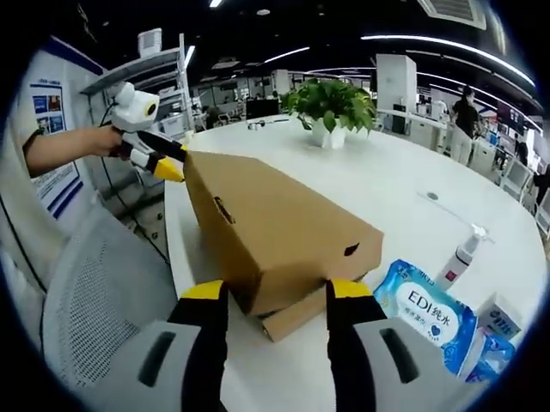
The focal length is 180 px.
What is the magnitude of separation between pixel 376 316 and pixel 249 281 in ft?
0.219

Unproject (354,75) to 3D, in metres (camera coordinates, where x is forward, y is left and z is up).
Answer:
(4.674, -2.708, 4.387)

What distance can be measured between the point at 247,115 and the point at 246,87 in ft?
12.647

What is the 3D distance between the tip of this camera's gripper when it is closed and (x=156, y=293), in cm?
22.1

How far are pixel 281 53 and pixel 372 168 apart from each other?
20.118 feet

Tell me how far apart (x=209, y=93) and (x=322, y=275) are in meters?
6.812

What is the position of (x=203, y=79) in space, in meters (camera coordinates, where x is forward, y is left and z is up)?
(4.916, 2.563, 4.366)

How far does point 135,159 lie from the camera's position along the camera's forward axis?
0.206 m

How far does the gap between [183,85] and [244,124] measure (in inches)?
39.81

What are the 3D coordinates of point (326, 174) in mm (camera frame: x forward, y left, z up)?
(497, -142, 80)

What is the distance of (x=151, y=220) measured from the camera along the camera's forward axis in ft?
5.379

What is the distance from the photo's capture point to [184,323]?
0.060 metres

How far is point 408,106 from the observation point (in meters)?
3.491

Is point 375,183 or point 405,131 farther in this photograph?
point 405,131

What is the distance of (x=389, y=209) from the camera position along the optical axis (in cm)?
33.8

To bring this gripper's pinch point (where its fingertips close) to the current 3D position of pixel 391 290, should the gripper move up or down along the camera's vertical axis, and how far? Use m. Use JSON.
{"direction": "down", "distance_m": 0.047}

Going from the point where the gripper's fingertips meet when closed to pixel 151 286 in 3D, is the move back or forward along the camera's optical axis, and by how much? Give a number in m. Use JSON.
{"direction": "forward", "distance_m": 0.077}

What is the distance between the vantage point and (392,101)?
3.794 m

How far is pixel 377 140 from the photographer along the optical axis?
784mm

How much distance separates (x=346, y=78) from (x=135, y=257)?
7.040m

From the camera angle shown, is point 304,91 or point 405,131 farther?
point 405,131

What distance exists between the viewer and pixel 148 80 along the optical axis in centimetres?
199.0

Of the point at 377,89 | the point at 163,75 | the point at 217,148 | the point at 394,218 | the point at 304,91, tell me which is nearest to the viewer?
the point at 394,218

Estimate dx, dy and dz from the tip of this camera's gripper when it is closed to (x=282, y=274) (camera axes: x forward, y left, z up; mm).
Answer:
(-39, 8, 18)

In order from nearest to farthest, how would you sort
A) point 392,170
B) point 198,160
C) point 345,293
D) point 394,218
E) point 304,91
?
point 345,293
point 198,160
point 394,218
point 392,170
point 304,91

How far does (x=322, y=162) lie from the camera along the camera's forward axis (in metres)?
0.569

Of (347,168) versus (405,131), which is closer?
(347,168)
